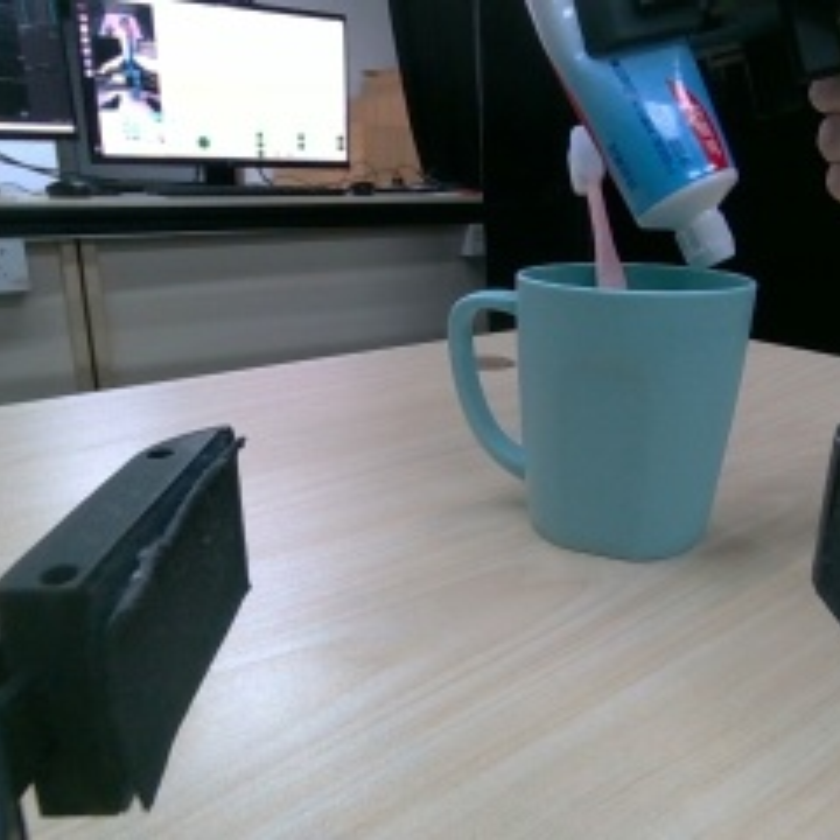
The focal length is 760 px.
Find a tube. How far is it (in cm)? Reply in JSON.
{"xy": [638, 92], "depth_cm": 26.1}
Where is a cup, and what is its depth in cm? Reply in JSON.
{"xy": [631, 351], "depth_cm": 25.1}
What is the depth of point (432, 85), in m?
1.724
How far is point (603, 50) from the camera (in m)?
0.261
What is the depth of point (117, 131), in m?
1.612
